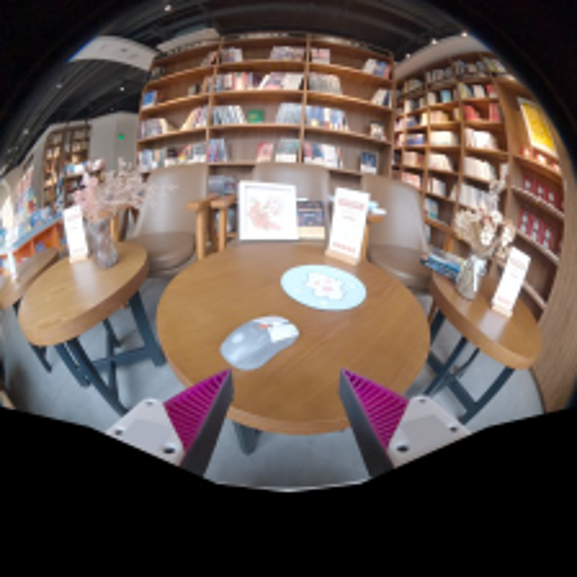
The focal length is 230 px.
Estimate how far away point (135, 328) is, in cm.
101.7
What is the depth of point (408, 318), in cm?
43.6
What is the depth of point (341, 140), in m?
1.891
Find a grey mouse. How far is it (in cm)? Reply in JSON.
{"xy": [251, 346], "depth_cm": 30.1}
